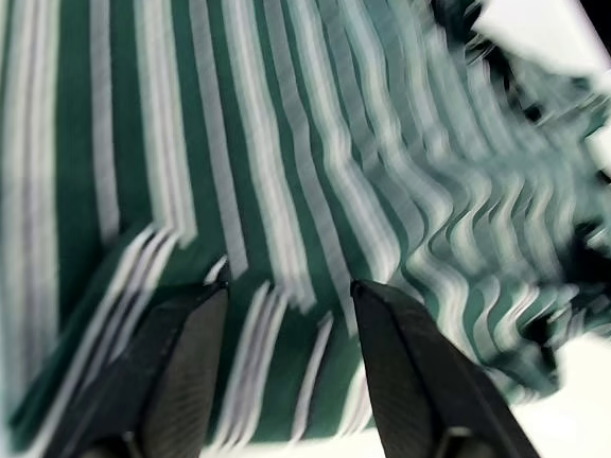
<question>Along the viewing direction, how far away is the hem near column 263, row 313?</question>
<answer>101 mm.</answer>
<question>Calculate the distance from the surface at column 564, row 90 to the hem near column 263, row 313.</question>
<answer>403 mm.</answer>
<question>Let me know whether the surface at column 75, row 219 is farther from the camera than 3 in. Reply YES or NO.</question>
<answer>YES.</answer>
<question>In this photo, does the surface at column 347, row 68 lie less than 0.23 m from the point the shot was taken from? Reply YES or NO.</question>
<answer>YES.</answer>
